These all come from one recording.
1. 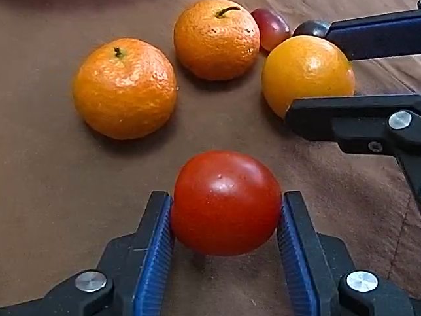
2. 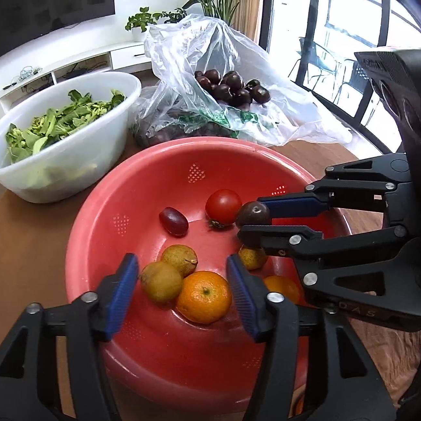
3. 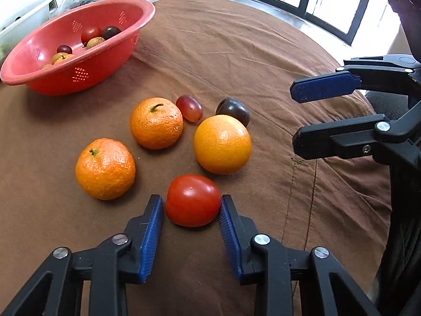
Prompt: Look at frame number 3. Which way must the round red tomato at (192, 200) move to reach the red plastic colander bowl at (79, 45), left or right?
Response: Left

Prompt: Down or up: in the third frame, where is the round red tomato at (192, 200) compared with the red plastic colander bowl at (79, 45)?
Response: Down

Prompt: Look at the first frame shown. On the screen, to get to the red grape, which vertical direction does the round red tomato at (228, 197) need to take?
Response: Up

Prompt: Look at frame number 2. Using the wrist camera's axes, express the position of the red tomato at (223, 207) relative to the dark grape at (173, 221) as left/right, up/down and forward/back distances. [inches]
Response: 1.6in right; 0.4in up; 0.1in back

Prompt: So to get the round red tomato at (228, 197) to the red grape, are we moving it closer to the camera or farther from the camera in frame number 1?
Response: Farther

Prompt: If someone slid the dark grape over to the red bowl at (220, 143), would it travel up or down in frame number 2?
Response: Up

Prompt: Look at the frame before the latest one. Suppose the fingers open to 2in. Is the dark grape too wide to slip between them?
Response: No

